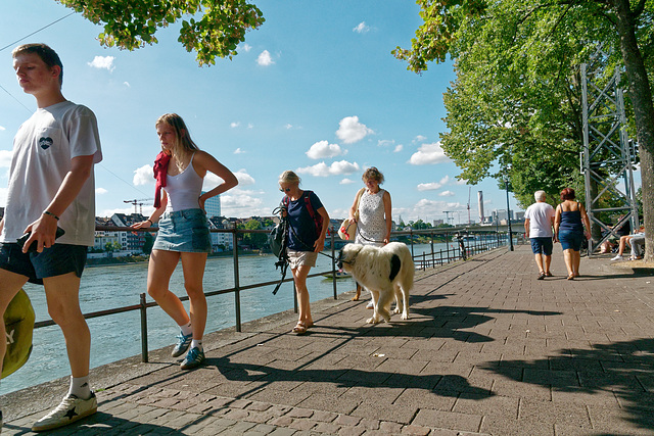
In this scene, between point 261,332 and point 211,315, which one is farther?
point 211,315

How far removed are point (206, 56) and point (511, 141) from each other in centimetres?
1782

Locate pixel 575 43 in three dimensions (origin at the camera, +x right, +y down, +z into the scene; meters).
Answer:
(6.75, -4.74, 11.07)

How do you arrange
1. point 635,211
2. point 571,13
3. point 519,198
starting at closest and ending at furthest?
point 571,13, point 635,211, point 519,198

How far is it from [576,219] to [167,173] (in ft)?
25.9

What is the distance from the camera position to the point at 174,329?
10.5m

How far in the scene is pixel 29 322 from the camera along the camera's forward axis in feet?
7.91

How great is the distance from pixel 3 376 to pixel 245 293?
1917 centimetres

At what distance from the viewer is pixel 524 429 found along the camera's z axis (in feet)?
6.74

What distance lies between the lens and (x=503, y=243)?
1524 inches

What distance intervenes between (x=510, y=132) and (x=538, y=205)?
12568 millimetres

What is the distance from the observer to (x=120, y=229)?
11.4 ft

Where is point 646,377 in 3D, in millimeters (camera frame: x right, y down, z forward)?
(2088, 1042, 2668)

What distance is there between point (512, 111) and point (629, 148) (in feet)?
21.2

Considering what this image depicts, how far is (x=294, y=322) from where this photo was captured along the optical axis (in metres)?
5.10

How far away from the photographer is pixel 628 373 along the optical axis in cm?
277

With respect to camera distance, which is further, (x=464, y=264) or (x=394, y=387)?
(x=464, y=264)

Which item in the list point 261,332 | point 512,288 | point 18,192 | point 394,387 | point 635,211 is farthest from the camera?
point 635,211

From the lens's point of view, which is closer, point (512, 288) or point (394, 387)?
point (394, 387)

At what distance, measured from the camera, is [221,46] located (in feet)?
19.4

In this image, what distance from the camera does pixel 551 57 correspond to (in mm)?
11367

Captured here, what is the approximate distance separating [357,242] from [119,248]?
609 inches

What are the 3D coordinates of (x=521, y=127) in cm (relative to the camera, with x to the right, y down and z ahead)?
(929, -434, 1947)
